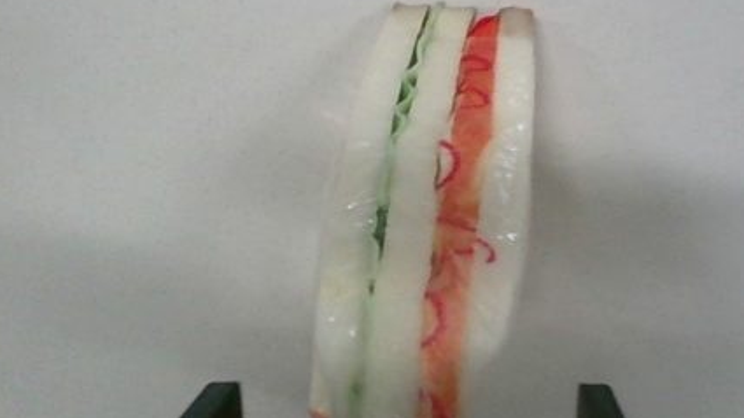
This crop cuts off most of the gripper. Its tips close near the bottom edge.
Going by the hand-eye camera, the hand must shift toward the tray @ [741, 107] up.
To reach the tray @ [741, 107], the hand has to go right.
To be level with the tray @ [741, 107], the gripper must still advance 6.9 cm.
